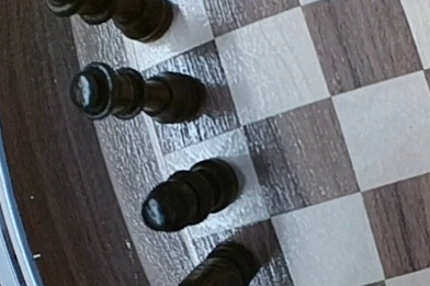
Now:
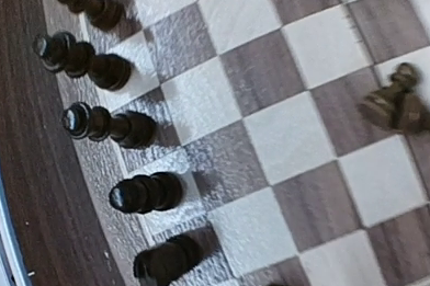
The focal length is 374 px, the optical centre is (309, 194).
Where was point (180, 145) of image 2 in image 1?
[238, 124]
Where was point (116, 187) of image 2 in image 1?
[153, 197]
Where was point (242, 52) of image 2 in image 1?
[336, 5]
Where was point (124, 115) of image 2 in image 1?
[162, 79]
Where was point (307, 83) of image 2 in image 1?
[423, 61]
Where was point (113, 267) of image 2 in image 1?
[135, 260]
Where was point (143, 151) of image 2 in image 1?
[184, 127]
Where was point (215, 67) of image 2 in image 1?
[295, 22]
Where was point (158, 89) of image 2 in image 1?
[211, 44]
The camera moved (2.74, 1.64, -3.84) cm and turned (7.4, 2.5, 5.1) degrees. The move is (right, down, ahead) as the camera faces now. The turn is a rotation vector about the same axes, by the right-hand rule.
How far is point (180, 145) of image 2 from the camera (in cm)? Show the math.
In image 1: (238, 124)
Lens distortion: too large to triangulate
Estimated depth ~ 15.4 cm
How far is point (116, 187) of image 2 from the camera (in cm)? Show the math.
In image 1: (153, 197)
Lens distortion: too large to triangulate
Estimated depth ~ 11.5 cm
